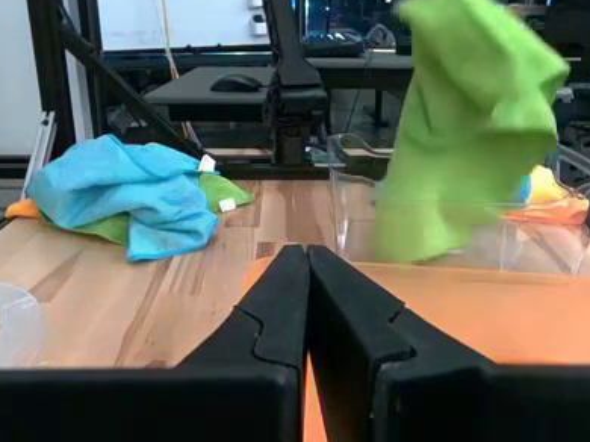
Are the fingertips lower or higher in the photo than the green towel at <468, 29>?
lower
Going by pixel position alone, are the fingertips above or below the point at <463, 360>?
above
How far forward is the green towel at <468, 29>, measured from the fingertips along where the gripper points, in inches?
10.9 in
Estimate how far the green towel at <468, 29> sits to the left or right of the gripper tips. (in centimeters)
right by 13.8 cm
